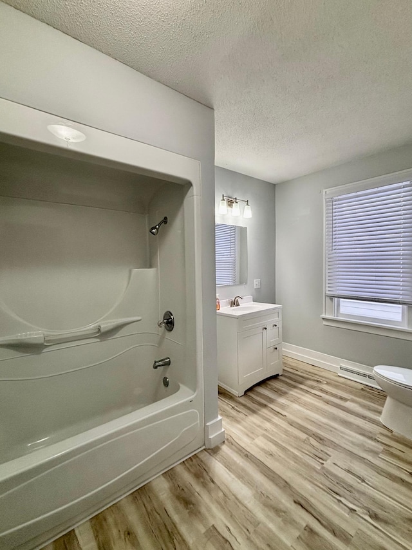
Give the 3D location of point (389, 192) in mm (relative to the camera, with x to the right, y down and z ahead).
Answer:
(1864, -839, 2439)

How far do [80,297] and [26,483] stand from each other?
107cm

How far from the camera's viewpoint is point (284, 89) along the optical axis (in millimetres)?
1584

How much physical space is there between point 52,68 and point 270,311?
251 centimetres

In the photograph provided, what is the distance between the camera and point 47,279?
1666 millimetres

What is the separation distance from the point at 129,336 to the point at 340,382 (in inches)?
91.5

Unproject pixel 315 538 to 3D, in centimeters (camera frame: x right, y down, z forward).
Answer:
(52, 125, 114)

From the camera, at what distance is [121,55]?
131cm

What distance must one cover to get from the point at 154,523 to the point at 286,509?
0.69 m

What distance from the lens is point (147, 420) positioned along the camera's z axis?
1.38 meters

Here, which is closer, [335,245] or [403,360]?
[403,360]

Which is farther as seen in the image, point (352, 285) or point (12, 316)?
point (352, 285)

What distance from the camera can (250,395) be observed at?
2418mm

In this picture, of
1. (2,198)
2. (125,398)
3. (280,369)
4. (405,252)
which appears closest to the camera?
(2,198)

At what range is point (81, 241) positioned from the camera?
181cm

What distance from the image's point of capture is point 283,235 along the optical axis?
3.40 metres

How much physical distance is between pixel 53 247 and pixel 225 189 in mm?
1954

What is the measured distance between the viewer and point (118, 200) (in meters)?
1.97

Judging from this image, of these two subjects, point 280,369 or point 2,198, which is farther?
point 280,369

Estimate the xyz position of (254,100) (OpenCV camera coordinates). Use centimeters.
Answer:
(34, -122, 168)

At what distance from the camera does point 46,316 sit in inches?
65.2

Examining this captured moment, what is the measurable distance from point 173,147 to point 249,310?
175 cm

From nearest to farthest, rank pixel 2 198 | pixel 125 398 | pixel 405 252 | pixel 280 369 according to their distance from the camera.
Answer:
pixel 2 198 → pixel 125 398 → pixel 405 252 → pixel 280 369
